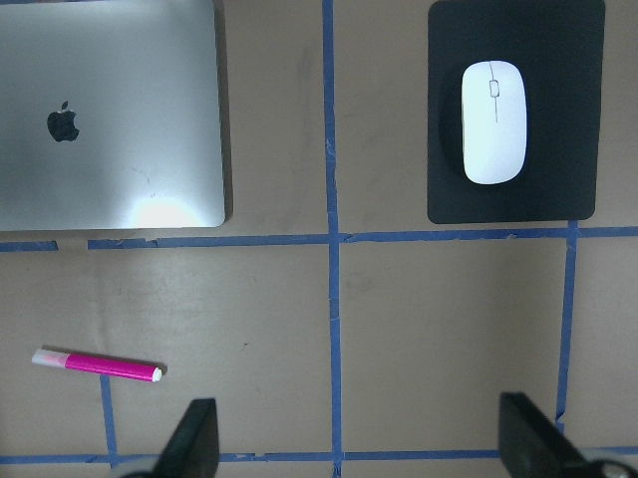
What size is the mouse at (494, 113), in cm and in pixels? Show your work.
Real size ≈ 11.2 cm
Endpoints: (494, 61), (494, 183)
Size in pixels = 183 − 61 = 122 px
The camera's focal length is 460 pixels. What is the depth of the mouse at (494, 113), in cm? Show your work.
Distance from the camera = focal length × real size / size in pixels = 460 × 11.2 / 122 = 42.2 cm
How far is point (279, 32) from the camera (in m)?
0.434
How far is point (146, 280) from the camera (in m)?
0.474
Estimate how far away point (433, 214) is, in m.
0.459
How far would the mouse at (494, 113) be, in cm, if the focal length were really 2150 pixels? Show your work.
Distance from the camera = focal length × real size / size in pixels = 2150 × 11.2 / 122 = 197.4 cm
